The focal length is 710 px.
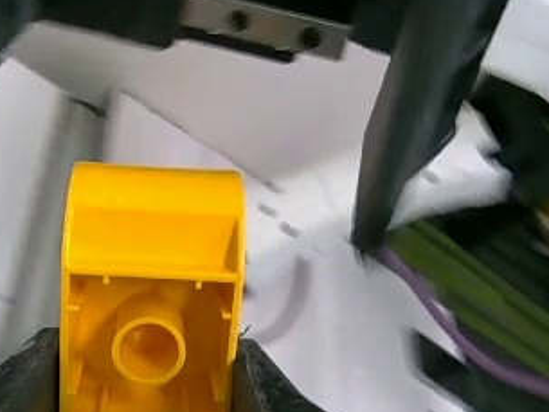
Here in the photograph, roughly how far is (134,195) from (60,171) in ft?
1.867

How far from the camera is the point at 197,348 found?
130 millimetres

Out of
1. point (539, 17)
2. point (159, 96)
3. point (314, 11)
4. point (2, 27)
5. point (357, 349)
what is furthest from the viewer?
point (357, 349)

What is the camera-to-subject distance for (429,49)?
0.139 m

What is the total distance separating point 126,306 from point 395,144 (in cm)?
5.8

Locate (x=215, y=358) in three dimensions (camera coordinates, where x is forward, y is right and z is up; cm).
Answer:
(13.1, -1.1, -2.9)

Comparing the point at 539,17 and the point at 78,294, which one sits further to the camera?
the point at 539,17

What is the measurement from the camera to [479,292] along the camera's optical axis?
11.259ft

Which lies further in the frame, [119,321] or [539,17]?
[539,17]

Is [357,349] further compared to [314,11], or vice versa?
[357,349]

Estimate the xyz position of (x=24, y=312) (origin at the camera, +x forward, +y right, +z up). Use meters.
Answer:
(0.542, -0.200, -0.084)

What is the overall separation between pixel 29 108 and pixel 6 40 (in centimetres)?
53.6

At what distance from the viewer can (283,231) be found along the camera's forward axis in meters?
0.523

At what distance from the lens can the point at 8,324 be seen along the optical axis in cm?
52.3

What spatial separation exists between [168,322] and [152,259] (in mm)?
12

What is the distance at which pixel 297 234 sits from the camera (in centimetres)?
52.5

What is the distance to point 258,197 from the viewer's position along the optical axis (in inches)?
20.62

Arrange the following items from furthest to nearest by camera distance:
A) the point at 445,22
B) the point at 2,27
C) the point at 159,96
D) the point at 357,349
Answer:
1. the point at 357,349
2. the point at 159,96
3. the point at 2,27
4. the point at 445,22

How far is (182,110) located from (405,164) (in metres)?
0.691

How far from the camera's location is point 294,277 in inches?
33.05

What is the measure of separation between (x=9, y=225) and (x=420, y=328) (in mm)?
619

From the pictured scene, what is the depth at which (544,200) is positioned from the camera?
503 mm

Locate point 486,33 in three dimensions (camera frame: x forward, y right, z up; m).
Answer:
(0.146, 0.040, 0.033)
